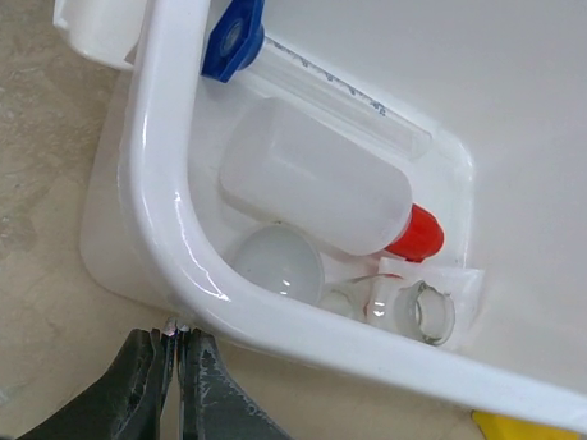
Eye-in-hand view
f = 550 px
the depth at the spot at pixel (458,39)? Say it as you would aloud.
Thirty-five centimetres
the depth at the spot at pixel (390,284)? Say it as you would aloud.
Thirty-three centimetres
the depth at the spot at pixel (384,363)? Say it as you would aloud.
Fifteen centimetres
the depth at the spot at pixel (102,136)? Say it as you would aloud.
Thirty centimetres
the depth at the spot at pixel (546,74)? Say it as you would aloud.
Thirty-seven centimetres
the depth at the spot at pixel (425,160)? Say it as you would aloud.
Forty-four centimetres
